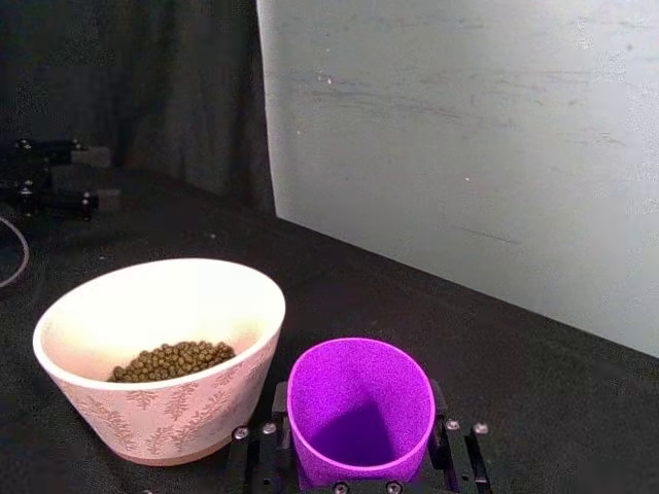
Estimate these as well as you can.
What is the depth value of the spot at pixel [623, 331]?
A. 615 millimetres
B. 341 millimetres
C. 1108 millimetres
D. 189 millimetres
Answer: A.
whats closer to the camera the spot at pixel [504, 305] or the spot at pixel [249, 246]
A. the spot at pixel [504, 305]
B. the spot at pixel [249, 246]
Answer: A.
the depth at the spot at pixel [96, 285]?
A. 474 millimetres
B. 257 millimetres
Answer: B.
